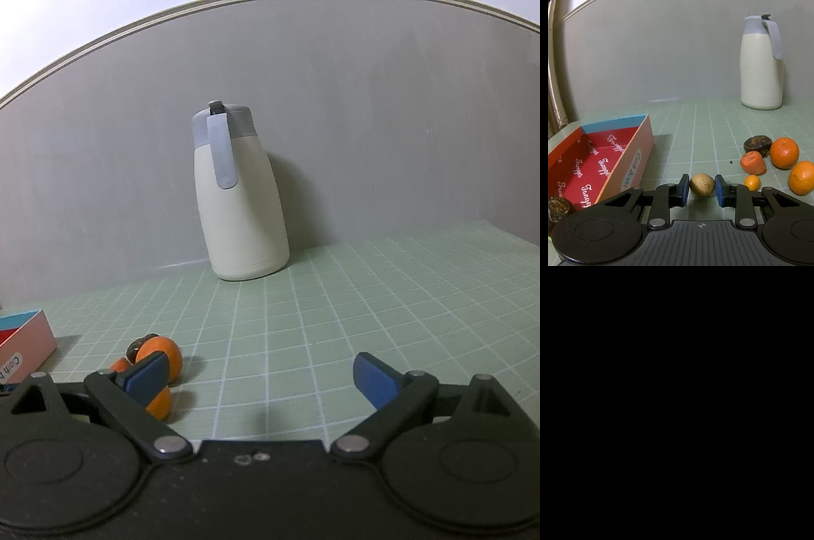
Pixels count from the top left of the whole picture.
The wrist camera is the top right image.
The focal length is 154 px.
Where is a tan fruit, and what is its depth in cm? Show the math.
Pixel: (702, 185)
Edges: (702, 173), (702, 197)
Span in pixels = 197 - 173 = 24 px
True span ~ 2.4 cm
Distance = focal length * true span / span in pixels = 154 * 2.4 / 24 = 15.4 cm
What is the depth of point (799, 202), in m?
0.07
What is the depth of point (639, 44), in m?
0.42
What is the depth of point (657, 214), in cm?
6.6
